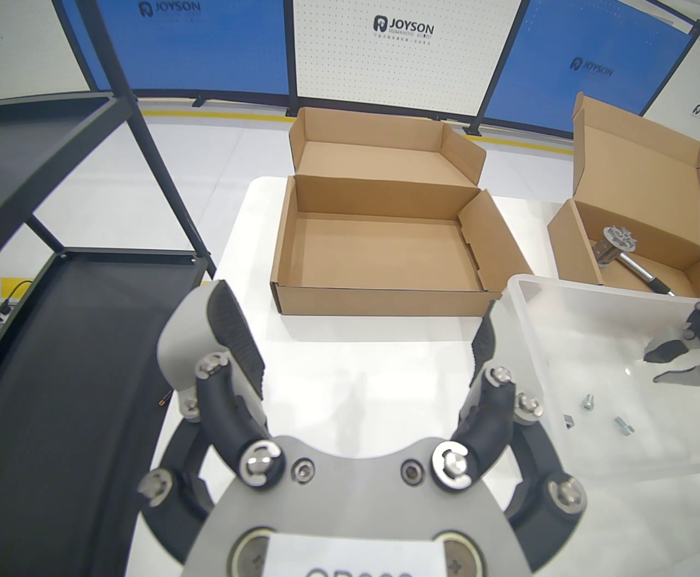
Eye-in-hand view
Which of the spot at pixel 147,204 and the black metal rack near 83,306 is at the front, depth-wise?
black metal rack near 83,306
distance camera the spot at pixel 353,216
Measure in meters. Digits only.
0.458
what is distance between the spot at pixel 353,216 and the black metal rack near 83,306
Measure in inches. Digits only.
22.0
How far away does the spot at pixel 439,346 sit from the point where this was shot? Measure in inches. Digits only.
13.0
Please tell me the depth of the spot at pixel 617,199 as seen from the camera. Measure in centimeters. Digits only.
45.2
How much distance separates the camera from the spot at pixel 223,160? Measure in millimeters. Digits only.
1473
